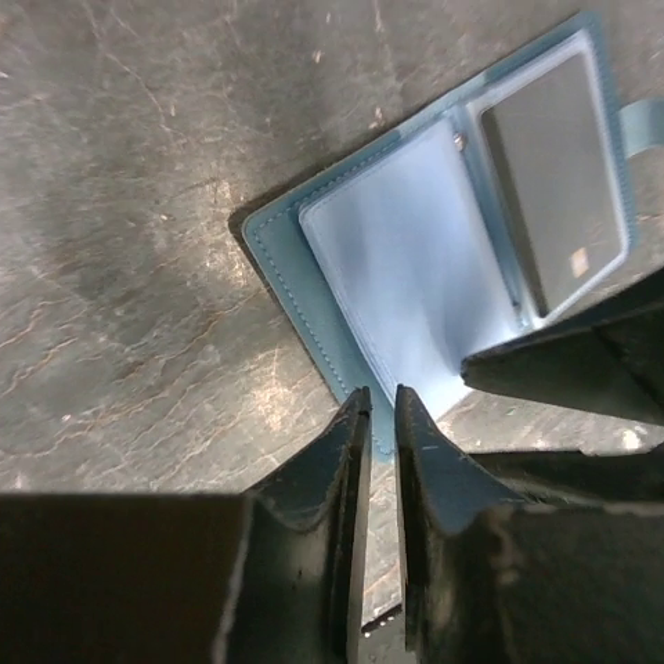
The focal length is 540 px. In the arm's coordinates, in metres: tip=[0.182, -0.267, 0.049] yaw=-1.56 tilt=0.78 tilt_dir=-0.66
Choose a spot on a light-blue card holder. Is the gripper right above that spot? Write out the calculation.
Light-blue card holder: pixel (390, 259)
Where the gripper would land: (320, 364)
Error right in the image ≈ 0.023 m
Error up in the image ≈ 0.035 m
Image right, in the arm's axes = (cos(yaw), sin(yaw)) = (cos(-1.56), sin(-1.56)) = (0.011, -1.000)
Image up, in the arm's axes = (-sin(yaw), cos(yaw)) = (1.000, 0.011)
Move = error right * image right + error up * image up = 0.023 * (0.011, -1.000) + 0.035 * (1.000, 0.011) = (0.035, -0.023) m
New position = tip + move = (0.182, -0.267) + (0.035, -0.023) = (0.217, -0.290) m
Distance to move = sqrt(0.035^2 + (-0.023)^2) = 0.042 m
Lined up (within 0.02 m)? 0.042 >= 0.02, so no
